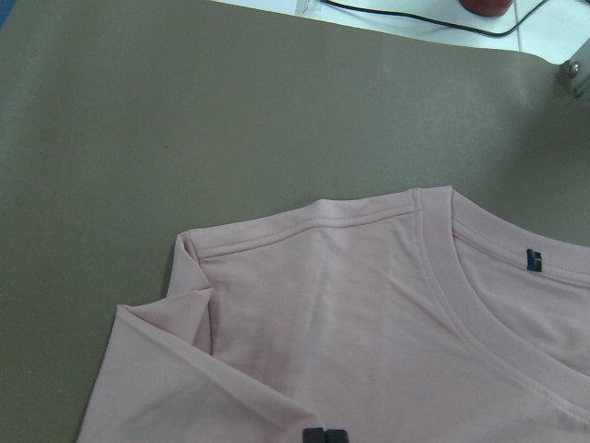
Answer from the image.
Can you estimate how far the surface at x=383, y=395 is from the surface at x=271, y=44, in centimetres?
About 21.8 cm.

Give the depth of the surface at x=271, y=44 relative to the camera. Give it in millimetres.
About 278 mm.

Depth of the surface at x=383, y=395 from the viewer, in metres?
About 0.202 m.

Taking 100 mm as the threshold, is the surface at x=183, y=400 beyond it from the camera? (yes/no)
Yes.

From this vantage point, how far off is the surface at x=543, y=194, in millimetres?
About 256 mm.

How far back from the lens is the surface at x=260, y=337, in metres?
About 0.206 m.

